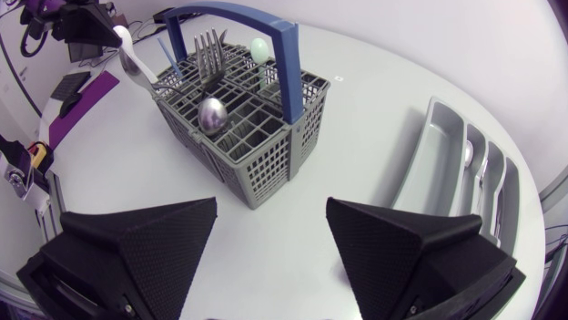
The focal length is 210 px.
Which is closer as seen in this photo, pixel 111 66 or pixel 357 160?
pixel 357 160

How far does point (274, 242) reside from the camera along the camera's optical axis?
244mm

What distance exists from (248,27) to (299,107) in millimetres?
612

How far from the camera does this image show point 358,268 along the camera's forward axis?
0.246 ft

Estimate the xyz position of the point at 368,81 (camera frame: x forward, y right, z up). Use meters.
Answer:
(0.422, 0.195, 0.176)

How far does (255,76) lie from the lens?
0.752 ft

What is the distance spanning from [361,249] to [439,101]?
38.3 cm

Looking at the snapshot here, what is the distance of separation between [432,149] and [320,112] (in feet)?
0.80

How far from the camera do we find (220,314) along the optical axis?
0.622ft

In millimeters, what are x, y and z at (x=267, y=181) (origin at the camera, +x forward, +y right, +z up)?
(230, -19, -24)

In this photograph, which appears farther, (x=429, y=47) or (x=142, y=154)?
(x=429, y=47)

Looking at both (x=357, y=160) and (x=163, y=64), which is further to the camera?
(x=163, y=64)

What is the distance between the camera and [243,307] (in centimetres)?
19.7

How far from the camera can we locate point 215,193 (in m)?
0.28

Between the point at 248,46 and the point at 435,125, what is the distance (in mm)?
515

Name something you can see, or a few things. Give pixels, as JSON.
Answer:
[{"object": "fork", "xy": [207, 47]}]

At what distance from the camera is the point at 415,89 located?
16.29 inches

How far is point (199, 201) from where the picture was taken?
0.09 meters
